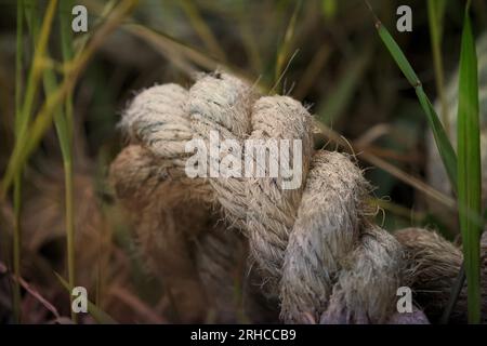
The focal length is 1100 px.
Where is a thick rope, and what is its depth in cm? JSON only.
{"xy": [272, 216], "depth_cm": 36.8}
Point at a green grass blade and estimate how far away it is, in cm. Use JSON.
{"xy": [425, 104], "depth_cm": 38.2}
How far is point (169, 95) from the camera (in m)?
0.42
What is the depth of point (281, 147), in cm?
37.3
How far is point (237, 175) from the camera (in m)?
0.38
